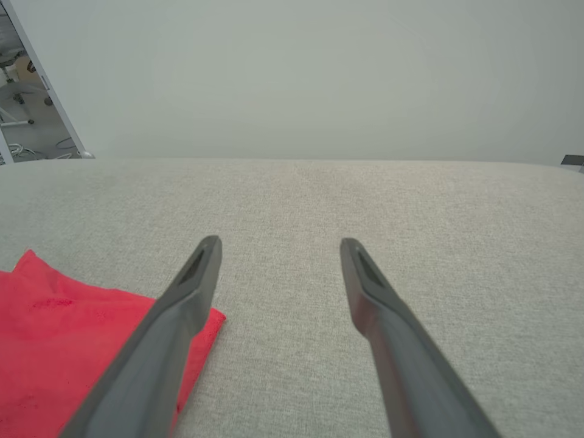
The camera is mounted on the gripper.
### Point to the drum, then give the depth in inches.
not in this picture

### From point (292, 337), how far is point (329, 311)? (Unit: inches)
1.4

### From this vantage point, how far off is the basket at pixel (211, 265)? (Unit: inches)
not visible

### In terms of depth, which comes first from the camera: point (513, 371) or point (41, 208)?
point (513, 371)

